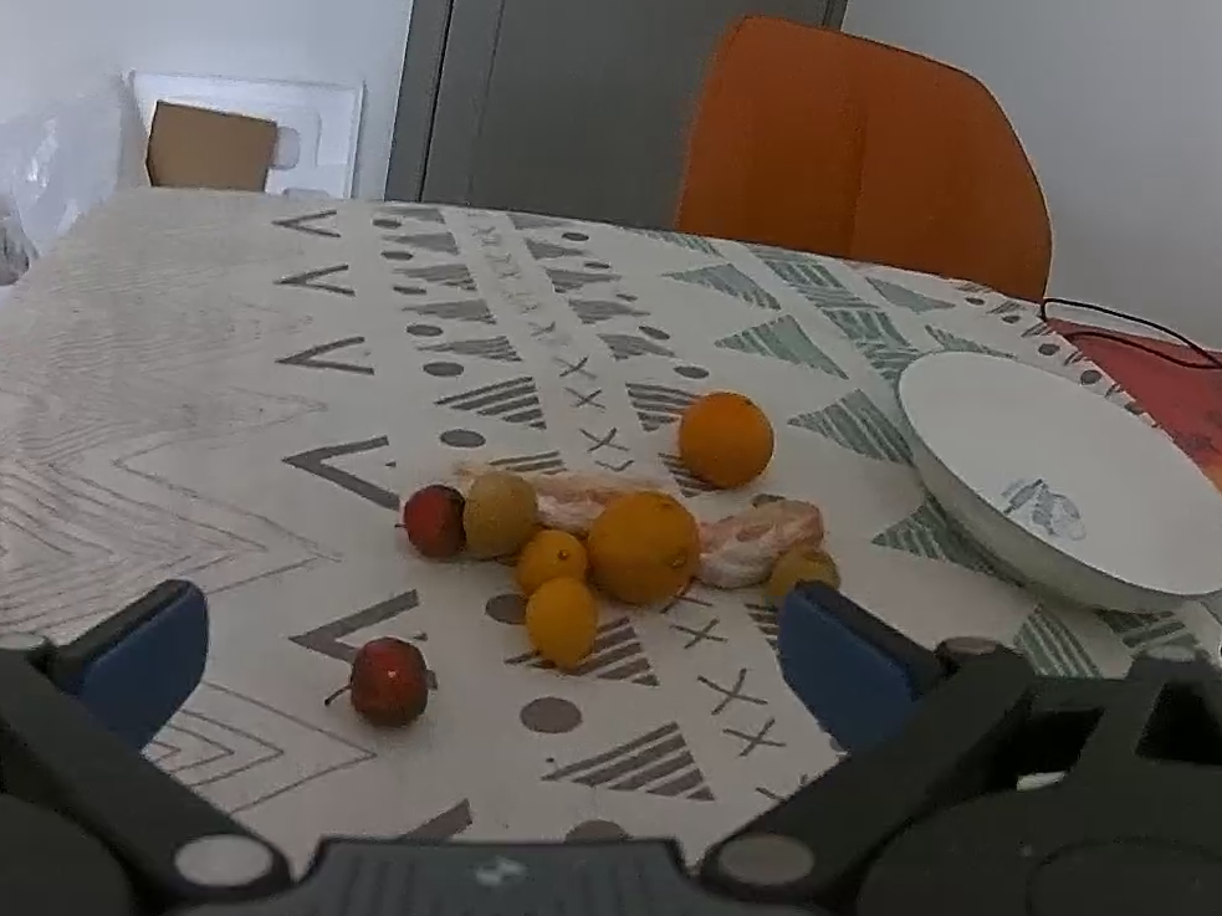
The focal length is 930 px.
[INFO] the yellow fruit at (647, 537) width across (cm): 3.8
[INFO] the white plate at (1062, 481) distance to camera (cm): 43.5
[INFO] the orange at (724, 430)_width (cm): 4.2
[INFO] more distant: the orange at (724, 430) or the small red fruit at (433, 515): orange
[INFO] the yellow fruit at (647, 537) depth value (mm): 303
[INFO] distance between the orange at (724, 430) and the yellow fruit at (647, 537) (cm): 9.6
